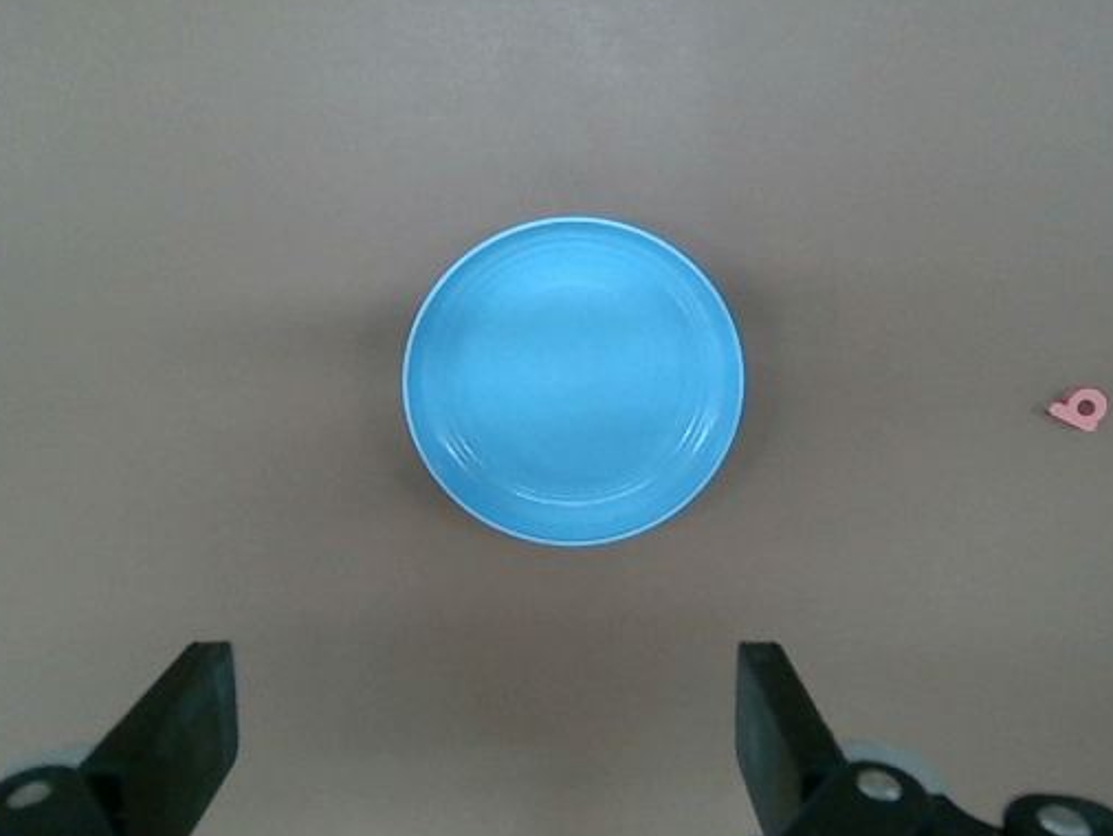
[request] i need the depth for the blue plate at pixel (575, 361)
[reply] 20.1 inches.
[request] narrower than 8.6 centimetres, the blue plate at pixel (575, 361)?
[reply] No.
